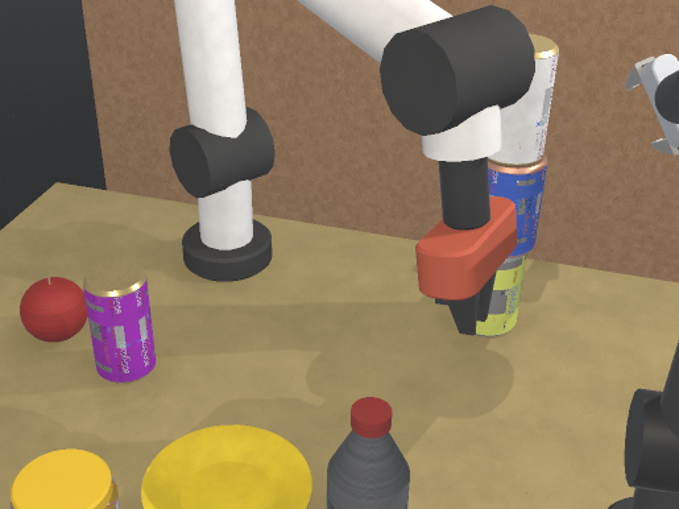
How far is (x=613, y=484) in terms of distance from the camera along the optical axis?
89.3 cm

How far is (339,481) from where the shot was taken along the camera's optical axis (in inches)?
27.08

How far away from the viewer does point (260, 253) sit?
3.837 feet

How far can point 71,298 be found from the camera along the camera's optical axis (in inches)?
40.52

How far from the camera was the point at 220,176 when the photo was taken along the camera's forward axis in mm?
1089

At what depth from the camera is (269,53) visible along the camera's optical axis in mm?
1354

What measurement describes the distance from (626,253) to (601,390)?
0.406m

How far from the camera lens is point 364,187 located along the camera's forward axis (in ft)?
4.680

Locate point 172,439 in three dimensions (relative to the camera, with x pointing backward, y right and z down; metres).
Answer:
(-0.928, -0.170, 0.187)

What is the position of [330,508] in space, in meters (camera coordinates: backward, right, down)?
(-0.710, -0.007, 0.195)

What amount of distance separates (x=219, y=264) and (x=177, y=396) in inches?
8.62

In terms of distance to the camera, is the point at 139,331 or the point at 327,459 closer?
the point at 327,459

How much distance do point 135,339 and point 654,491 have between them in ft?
1.730

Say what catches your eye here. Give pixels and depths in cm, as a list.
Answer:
- bottle [367,504]: 68.1 cm
- plate [226,488]: 87.0 cm
- can [120,321]: 95.1 cm

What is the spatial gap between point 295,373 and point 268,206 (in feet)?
1.715

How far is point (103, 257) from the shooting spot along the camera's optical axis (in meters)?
1.212
